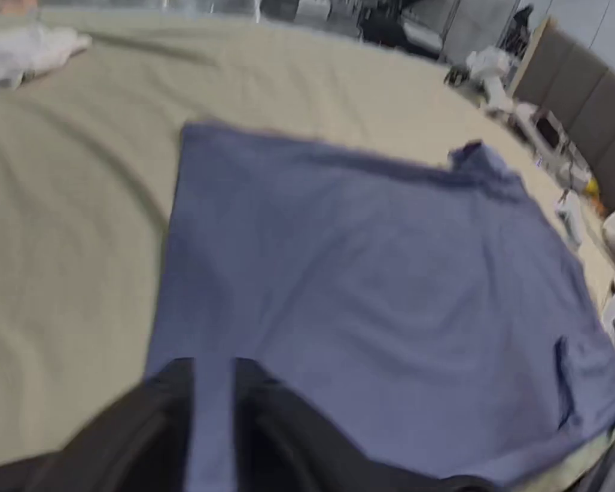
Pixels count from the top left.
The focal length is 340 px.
Prompt: The spot at (164, 328) is how far from the camera?
[1] 23.7 cm [2] 11.3 cm
Response: [1] 23.7 cm

Prompt: Has the spot at (225, 230) got more than 14 cm of space between it and the camera?
[1] No [2] Yes
Response: [2] Yes

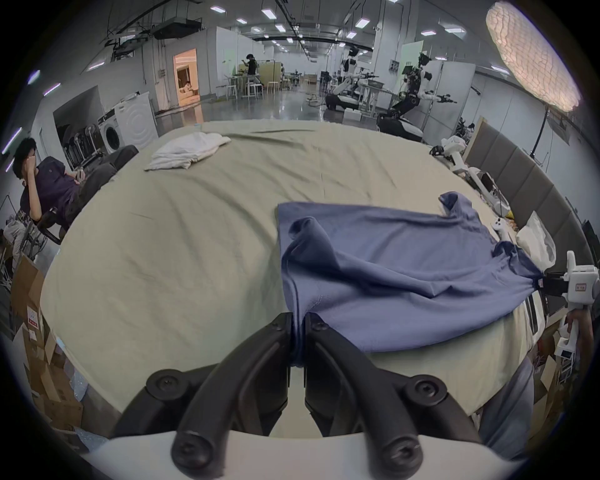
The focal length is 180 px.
Prompt: The spot at (217, 276) is how far from the camera?
[1] 7.6 cm [2] 42.2 cm [3] 23.9 cm [4] 13.5 cm
Response: [3] 23.9 cm

Prompt: Has the spot at (223, 200) got more than 20 cm of space between it and the camera?
[1] Yes [2] No
Response: [1] Yes

